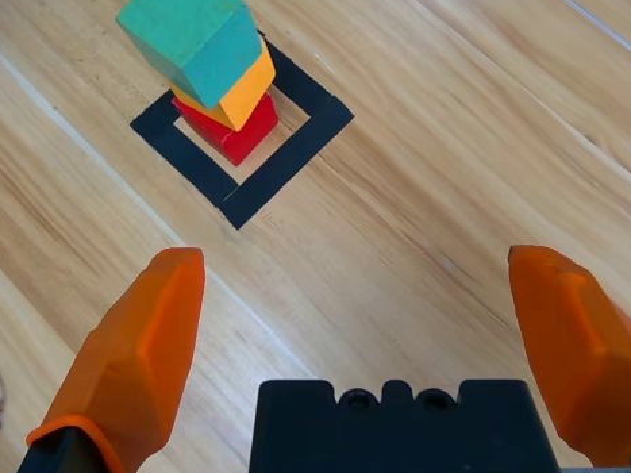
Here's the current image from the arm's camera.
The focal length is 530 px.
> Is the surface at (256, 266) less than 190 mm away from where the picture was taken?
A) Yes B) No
B) No
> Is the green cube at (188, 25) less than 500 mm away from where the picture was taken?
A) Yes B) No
A) Yes
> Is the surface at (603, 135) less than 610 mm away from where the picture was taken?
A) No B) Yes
B) Yes
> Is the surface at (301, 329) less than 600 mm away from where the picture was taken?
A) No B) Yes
B) Yes
